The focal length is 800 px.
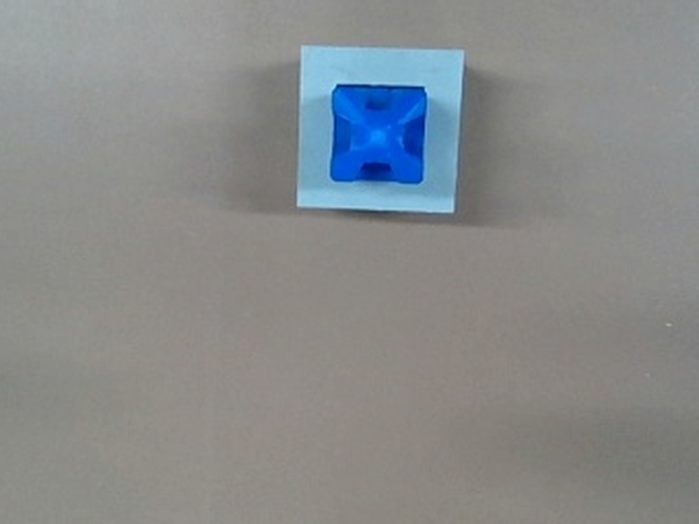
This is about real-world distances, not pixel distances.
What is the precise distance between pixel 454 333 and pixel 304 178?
0.541ft

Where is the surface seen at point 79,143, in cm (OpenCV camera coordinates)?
(-18.5, -8.1, 53.9)

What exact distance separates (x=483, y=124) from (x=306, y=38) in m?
0.128

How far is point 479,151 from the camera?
0.525 meters

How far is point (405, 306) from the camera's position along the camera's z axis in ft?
1.794

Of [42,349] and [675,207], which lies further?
[42,349]

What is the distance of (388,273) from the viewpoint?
21.40 inches

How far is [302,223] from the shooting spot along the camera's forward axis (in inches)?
21.28

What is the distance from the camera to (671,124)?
1.692 ft

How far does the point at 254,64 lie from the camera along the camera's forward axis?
0.523 meters

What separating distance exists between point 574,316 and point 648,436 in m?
0.102

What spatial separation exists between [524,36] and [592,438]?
0.277 m

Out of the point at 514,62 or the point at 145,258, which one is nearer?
the point at 514,62

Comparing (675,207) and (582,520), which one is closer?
(675,207)

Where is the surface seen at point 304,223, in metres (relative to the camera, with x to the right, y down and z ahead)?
(-0.031, -0.026, 0.541)

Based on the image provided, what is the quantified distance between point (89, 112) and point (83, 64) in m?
0.031

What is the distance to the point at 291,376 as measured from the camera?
56.0 centimetres

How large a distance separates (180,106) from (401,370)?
0.235 m

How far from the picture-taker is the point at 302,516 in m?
0.579

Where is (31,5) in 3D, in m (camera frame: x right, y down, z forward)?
(-0.212, -0.171, 0.525)

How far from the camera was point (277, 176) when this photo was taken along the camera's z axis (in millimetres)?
536
